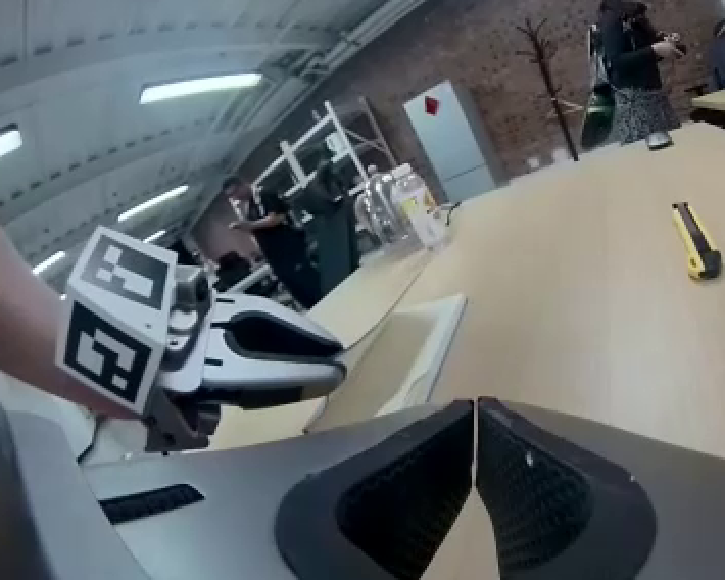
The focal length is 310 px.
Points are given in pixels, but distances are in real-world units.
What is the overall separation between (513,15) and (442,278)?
3.107 meters

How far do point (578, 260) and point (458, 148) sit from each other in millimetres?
2590

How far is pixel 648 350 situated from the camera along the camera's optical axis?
0.153 metres

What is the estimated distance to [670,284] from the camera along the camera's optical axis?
0.175 meters

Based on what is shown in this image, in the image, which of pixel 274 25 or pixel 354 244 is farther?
pixel 274 25

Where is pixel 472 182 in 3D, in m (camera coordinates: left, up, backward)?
(-0.972, 0.989, -2.595)

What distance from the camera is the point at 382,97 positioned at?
3.264 m

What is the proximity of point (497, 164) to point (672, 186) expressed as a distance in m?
2.722

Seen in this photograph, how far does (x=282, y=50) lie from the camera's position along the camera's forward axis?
9.897ft

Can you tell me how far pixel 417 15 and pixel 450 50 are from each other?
55.5 centimetres

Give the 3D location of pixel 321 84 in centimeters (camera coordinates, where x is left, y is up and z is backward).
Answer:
(68.7, 263.0, -369.8)

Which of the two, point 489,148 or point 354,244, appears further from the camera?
point 489,148

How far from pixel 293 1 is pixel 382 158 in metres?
1.963

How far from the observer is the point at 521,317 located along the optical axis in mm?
283

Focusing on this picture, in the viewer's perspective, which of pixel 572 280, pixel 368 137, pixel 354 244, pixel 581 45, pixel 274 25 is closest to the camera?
pixel 572 280

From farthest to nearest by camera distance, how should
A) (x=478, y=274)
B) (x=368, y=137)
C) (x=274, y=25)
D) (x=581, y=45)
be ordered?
(x=368, y=137)
(x=274, y=25)
(x=581, y=45)
(x=478, y=274)

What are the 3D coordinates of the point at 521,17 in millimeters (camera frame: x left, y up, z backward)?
(-1254, 2513, -1926)

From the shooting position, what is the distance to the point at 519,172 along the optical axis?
2726 millimetres

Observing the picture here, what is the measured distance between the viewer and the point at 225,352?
215mm

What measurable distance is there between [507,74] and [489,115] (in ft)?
1.485

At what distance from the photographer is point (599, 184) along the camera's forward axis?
44.1 centimetres

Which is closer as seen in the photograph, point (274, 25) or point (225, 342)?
point (225, 342)

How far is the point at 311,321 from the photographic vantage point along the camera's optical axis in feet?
0.893
